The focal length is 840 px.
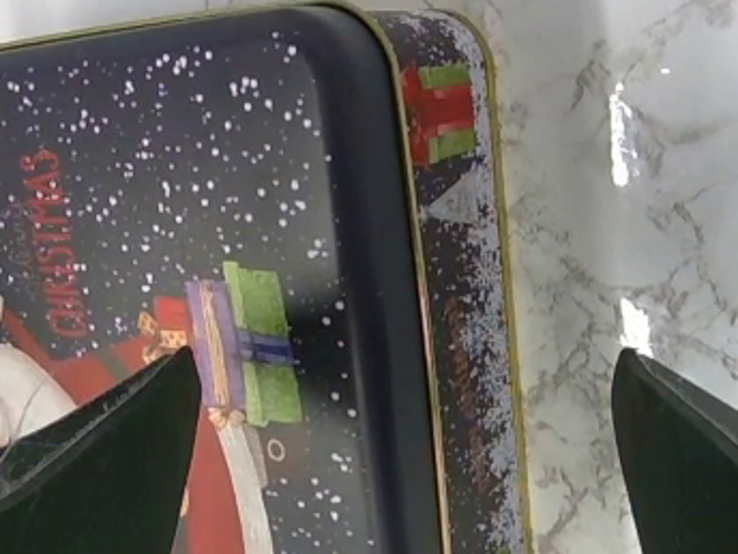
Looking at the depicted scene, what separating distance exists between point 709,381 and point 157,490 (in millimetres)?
110

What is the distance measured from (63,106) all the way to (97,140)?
1.1 centimetres

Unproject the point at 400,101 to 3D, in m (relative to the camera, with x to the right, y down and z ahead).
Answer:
(0.005, -0.029, 0.140)

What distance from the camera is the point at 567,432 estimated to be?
7.60 inches

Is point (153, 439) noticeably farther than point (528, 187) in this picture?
No

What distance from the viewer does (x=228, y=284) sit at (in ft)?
0.51

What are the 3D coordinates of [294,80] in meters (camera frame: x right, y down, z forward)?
(-0.012, -0.032, 0.136)

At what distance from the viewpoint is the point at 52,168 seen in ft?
0.57

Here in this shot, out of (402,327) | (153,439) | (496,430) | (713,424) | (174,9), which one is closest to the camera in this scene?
(713,424)

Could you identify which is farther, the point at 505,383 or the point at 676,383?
the point at 505,383

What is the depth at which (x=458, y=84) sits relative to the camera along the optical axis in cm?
15.3

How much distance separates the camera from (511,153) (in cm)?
18.5

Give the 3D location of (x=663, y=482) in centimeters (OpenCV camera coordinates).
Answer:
(4.3, 2.9, 11.9)

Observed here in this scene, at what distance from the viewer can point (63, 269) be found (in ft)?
0.60

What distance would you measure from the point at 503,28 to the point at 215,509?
118 mm

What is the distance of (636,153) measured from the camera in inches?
6.59

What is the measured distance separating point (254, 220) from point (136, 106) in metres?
0.03

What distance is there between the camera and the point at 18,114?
0.580 feet

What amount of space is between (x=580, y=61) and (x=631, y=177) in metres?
0.03

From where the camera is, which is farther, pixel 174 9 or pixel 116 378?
pixel 174 9

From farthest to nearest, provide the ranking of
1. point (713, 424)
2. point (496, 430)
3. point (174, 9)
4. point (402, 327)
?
point (174, 9)
point (496, 430)
point (402, 327)
point (713, 424)

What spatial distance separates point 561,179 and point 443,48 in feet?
0.15

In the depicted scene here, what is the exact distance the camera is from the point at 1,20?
0.29 m
